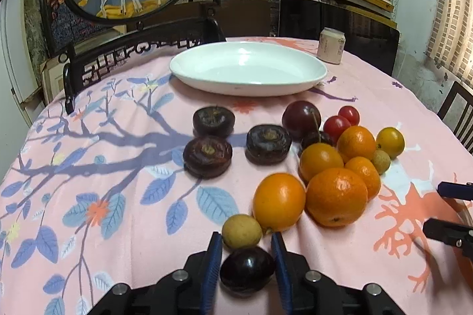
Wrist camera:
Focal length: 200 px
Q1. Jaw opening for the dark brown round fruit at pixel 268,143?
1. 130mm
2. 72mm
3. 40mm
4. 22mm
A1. 3

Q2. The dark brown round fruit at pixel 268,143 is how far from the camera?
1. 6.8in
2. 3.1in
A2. 1

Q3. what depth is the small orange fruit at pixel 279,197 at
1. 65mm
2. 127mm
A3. 2

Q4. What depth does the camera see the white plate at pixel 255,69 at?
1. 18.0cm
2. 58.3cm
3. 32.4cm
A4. 3

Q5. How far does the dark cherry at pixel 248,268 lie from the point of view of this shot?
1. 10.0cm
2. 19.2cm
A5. 1

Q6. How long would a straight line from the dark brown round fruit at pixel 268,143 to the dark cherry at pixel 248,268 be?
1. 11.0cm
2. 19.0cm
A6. 1

